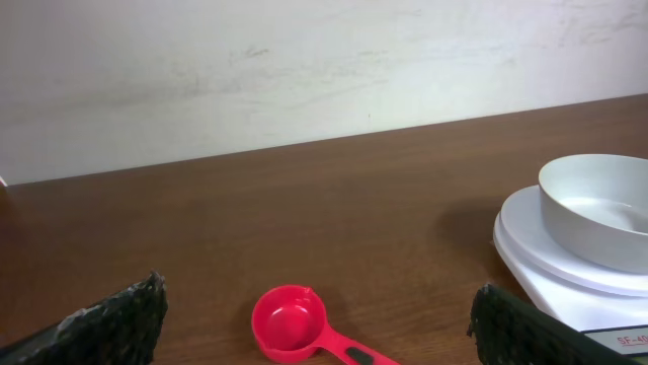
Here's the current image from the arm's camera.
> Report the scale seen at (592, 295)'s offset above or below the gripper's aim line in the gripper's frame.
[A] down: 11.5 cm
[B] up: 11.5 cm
A
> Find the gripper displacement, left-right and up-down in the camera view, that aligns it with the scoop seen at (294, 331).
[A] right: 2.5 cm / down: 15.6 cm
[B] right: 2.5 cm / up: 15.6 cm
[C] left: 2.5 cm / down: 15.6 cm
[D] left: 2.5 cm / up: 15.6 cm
C
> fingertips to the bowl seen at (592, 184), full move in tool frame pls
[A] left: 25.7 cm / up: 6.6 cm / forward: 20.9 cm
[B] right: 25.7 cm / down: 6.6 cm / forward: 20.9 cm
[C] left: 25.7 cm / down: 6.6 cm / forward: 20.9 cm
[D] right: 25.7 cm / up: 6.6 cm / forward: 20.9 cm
B
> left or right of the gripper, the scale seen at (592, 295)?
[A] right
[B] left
A
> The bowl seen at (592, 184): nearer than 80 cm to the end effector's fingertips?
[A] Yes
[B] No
A
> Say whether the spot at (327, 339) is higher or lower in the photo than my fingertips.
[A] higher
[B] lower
B
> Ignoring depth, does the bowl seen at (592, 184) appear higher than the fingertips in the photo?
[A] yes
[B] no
A
